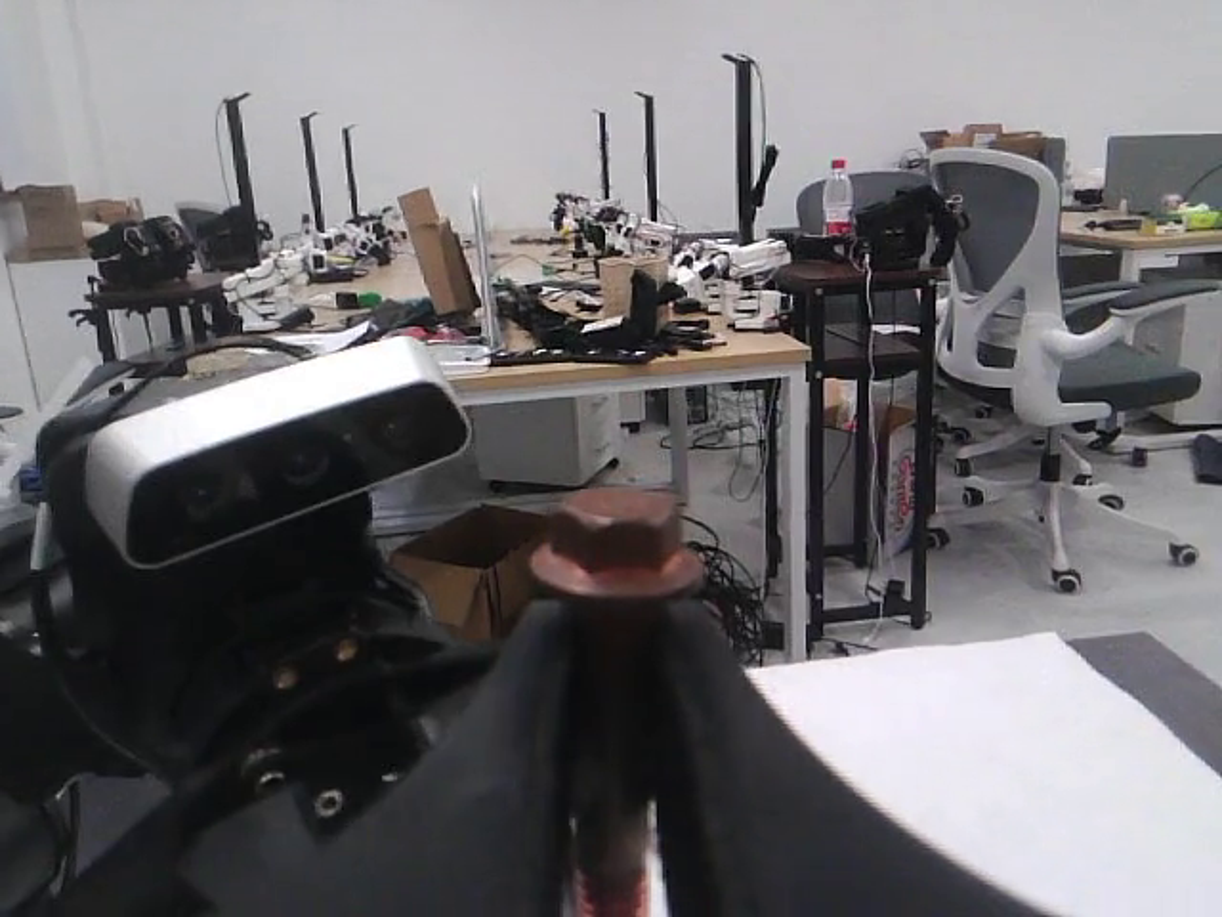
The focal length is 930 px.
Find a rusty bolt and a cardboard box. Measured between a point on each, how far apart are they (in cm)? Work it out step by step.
Rusty bolt: pixel (613, 545), depth ≈ 10.7 cm
Cardboard box: pixel (440, 249), depth ≈ 215.3 cm
Offset in the image plane ≈ 55.9 cm
Depth offset = 215.3 - 10.7 = 204.6 cm
Total distance = sqrt(offset in the image plane^2 + depth offset^2) = sqrt(55.9^2 + 204.6^2) = 212.1 cm
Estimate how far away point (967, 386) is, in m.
2.49
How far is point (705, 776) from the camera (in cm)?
8.0
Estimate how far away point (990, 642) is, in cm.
73.3
